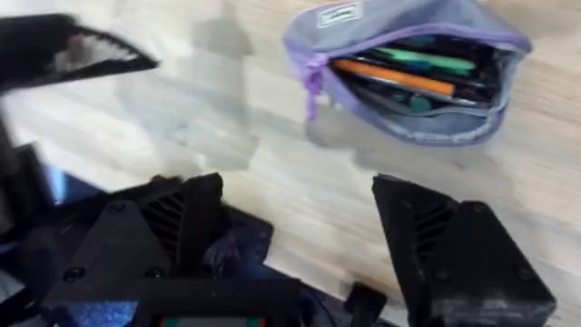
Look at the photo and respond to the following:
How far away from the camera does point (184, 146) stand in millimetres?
474

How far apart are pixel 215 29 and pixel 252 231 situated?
26.8 cm

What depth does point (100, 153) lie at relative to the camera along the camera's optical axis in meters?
0.533

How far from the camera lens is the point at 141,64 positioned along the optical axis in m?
0.250

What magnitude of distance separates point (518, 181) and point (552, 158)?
36 millimetres

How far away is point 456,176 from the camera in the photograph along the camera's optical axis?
0.363 meters

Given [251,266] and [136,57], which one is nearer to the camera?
[136,57]

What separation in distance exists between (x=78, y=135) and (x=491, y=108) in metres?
0.577

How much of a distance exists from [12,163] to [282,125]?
10.36 inches

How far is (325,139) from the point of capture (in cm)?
39.9

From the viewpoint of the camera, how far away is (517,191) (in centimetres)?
34.7

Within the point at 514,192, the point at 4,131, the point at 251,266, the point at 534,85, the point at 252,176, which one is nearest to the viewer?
the point at 4,131

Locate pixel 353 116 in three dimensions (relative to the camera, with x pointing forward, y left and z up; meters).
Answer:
(0.379, -0.067, 0.048)

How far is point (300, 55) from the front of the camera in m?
0.296

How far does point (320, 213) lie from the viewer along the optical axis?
0.434m

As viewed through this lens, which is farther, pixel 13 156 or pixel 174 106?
pixel 174 106

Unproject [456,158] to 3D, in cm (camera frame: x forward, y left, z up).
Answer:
(35.7, -17.4, 0.0)

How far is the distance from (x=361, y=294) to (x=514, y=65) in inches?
12.48

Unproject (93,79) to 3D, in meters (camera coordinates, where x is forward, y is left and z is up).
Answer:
(0.491, 0.298, 0.118)

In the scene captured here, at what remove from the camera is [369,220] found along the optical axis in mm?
413

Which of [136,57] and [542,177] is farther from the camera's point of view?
[542,177]

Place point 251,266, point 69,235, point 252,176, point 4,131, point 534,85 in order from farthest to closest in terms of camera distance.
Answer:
point 251,266 → point 252,176 → point 534,85 → point 69,235 → point 4,131

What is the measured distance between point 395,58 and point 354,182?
15.5 cm
